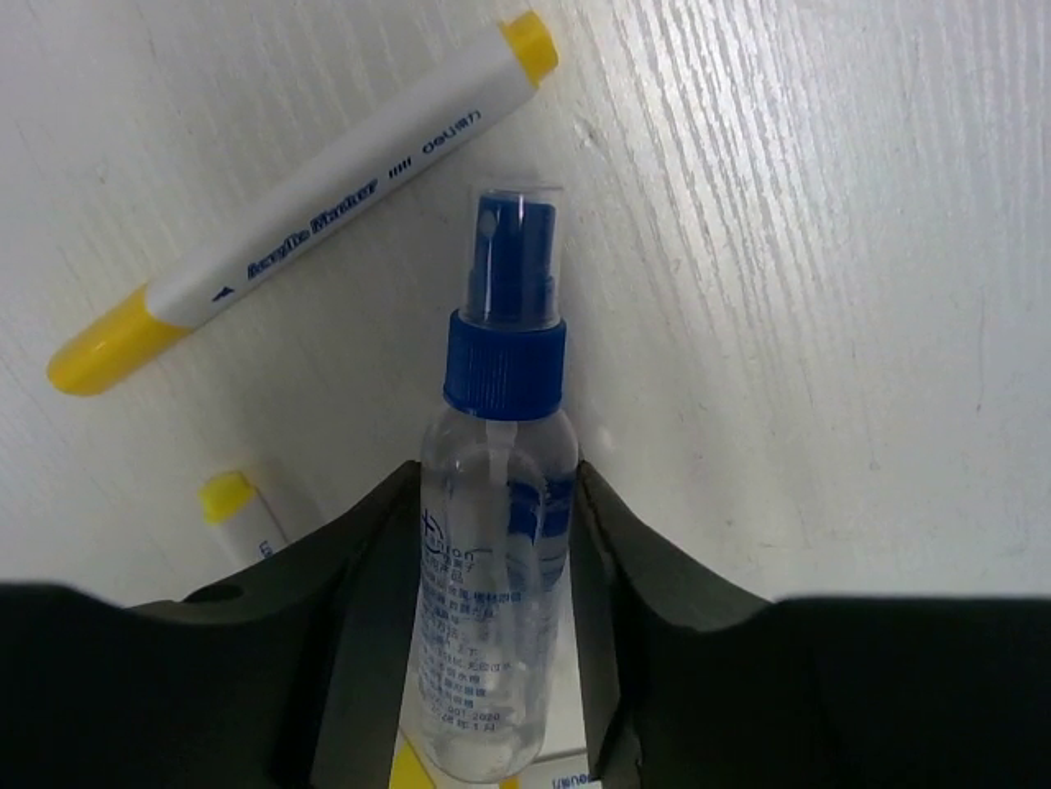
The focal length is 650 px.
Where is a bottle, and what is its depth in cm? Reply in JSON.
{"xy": [501, 452], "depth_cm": 12.3}
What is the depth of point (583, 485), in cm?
12.6
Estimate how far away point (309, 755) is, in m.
0.07
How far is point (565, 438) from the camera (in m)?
0.13
